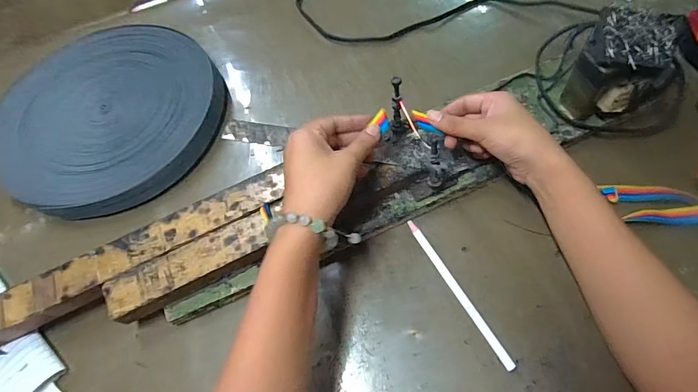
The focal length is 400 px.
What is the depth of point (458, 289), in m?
0.383
